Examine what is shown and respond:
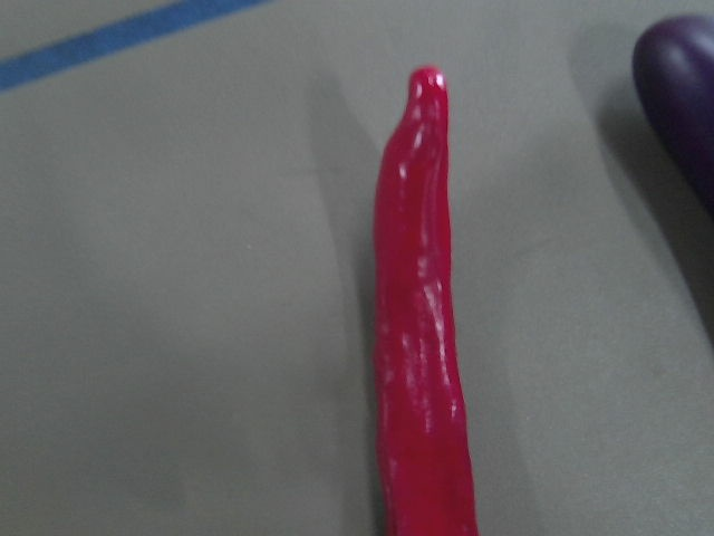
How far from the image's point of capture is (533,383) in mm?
177

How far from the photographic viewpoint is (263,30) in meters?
0.184

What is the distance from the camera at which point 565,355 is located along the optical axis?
178 millimetres

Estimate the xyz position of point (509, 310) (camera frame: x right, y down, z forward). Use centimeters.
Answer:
(5.2, 1.4, 17.9)

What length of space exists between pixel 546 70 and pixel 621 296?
85mm

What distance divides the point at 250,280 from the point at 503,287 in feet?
0.287

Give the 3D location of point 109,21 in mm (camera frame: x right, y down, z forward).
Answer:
(-87, -88, 182)

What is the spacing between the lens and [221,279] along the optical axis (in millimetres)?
178

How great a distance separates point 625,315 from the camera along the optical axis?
0.589ft

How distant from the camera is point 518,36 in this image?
0.615ft

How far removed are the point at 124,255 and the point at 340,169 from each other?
80mm

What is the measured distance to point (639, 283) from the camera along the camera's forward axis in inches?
7.12

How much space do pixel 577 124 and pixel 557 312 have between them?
67mm

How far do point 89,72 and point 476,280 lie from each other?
15.4cm

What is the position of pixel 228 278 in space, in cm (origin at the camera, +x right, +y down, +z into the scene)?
(-4.5, 0.3, 17.9)

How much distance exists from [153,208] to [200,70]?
51 mm

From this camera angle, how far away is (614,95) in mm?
186

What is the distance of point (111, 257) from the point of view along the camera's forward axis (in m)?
0.178
